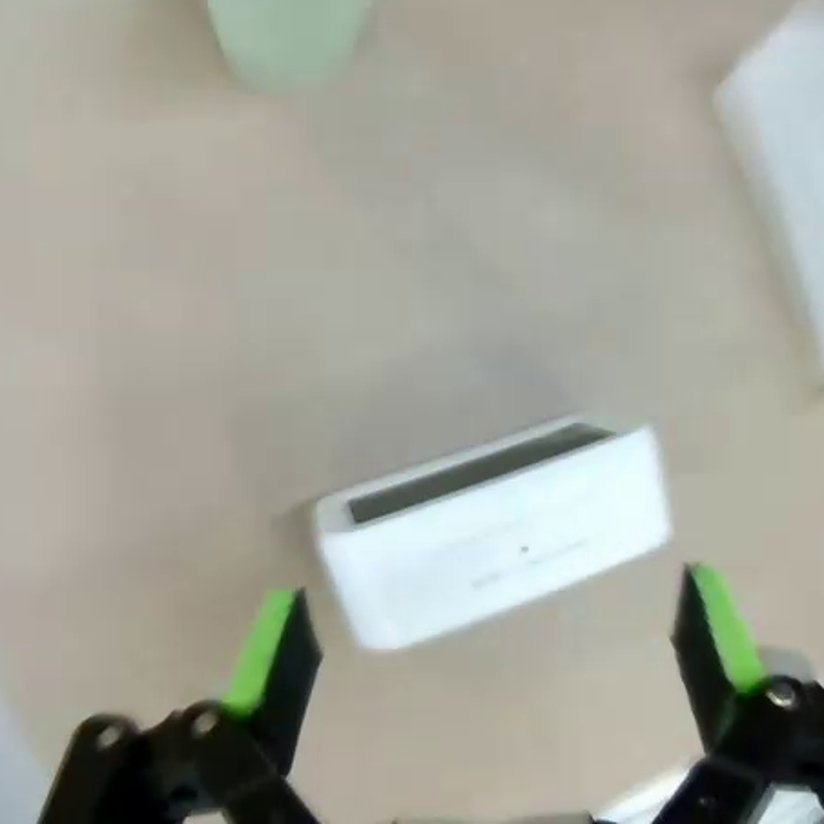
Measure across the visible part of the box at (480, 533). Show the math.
Physical span ≈ 13.3 cm
Endpoints: (332, 583), (662, 473)
Apparent span = sqrt((662 - 332)^2 + (583 - 473)^2) = 348 px
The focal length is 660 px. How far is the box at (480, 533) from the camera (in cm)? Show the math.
Distance from the camera = focal length * physical span / apparent span = 660 * 13.3 / 348 = 25.2 cm
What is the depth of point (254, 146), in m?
0.28
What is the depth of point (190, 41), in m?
0.27
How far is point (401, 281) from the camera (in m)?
0.30
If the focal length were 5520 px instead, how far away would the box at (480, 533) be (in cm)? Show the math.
Distance from the camera = focal length * physical span / apparent span = 5520 * 13.3 / 348 = 211.0 cm
